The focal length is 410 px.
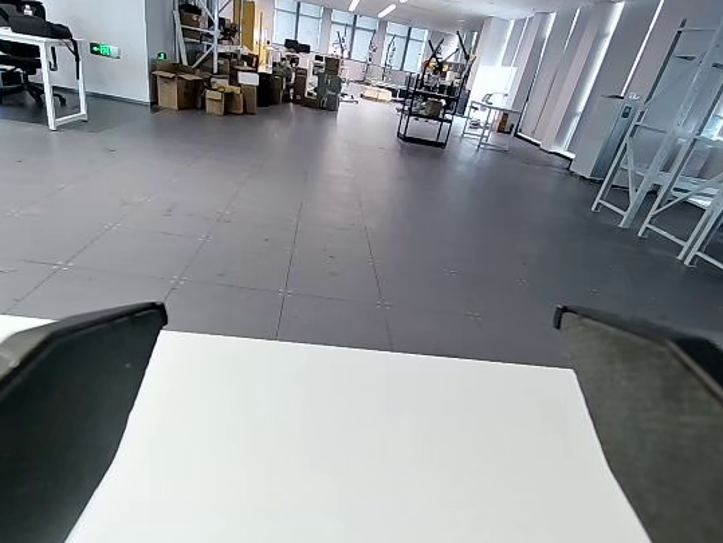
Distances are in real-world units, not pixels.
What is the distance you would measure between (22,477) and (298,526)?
29.5cm

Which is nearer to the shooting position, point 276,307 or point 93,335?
point 93,335

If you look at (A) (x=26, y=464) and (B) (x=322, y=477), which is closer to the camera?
(A) (x=26, y=464)

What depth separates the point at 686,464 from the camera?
5.9 cm

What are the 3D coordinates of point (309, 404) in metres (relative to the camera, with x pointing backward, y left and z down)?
(-0.411, 0.053, 0.136)

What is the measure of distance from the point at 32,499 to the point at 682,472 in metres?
0.10

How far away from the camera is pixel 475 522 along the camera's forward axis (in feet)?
1.08

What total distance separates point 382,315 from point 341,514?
1.26 meters

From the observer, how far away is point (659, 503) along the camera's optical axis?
65 millimetres

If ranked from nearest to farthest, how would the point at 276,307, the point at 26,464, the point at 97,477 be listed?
the point at 26,464
the point at 97,477
the point at 276,307

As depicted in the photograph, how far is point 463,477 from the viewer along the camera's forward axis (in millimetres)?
365

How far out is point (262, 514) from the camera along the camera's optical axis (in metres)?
0.31

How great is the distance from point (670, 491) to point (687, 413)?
0.046 ft

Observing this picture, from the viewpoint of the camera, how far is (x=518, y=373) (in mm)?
513

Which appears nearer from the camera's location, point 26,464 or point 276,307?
point 26,464

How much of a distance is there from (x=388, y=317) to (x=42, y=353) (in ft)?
5.01

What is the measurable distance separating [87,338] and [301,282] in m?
1.64

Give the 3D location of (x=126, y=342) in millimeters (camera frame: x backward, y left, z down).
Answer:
(-86, 49, 15)

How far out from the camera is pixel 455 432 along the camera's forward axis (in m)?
0.41

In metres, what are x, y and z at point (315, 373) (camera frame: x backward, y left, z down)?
(-0.449, 0.051, 0.114)

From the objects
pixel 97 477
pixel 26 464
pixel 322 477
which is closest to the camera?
pixel 26 464

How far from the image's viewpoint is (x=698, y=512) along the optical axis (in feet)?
0.19

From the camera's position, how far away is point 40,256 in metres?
1.55
